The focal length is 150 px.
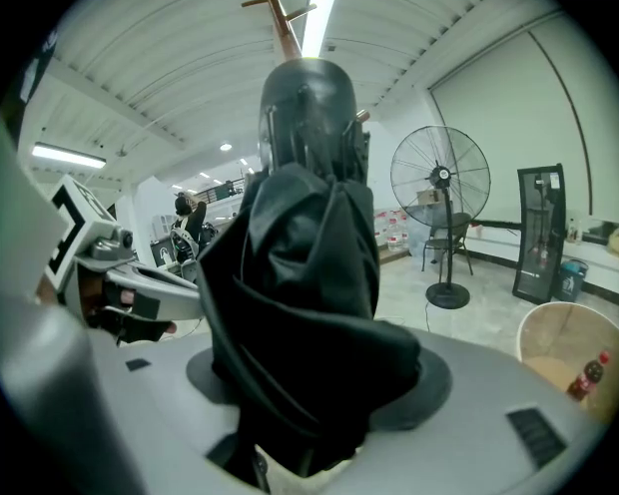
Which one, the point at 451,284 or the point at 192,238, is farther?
the point at 192,238

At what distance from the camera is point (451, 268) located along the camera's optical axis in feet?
3.237

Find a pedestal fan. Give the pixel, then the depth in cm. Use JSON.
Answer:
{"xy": [440, 182], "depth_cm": 86.1}

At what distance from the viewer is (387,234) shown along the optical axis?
7.664 feet

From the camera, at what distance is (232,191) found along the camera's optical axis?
729.8 cm

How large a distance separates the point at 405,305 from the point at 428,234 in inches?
44.10

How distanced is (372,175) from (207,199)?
803.4 cm

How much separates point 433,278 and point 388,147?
2655 millimetres

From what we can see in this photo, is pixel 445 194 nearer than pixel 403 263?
Yes

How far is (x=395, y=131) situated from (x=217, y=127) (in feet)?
10.523

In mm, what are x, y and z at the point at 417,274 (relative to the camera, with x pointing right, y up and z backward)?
(1310, -335, -1569)

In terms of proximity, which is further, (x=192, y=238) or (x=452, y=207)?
(x=192, y=238)

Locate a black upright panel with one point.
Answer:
[544, 232]

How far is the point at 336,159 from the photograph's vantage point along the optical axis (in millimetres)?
111

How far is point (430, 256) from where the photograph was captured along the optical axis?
169.8 centimetres

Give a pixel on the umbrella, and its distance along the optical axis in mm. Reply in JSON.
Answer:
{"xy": [300, 281], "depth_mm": 78}

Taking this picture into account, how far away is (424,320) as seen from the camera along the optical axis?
914mm

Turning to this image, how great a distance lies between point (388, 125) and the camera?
2.229m

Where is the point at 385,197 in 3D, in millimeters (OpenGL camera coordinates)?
(1742, 1160, -3121)

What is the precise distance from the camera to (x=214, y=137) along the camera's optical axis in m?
2.105
